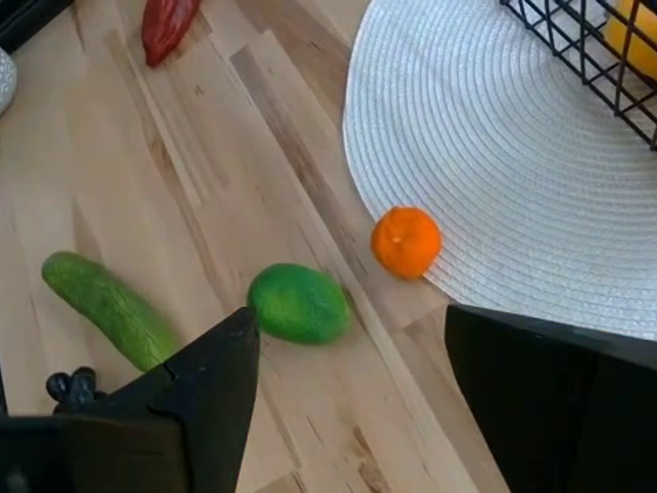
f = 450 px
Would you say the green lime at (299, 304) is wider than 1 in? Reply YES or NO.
YES
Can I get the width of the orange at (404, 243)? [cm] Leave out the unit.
4
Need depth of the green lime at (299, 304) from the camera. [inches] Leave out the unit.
10
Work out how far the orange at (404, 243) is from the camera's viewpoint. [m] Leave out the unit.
0.26
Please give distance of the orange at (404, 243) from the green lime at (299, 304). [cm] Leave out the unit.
7
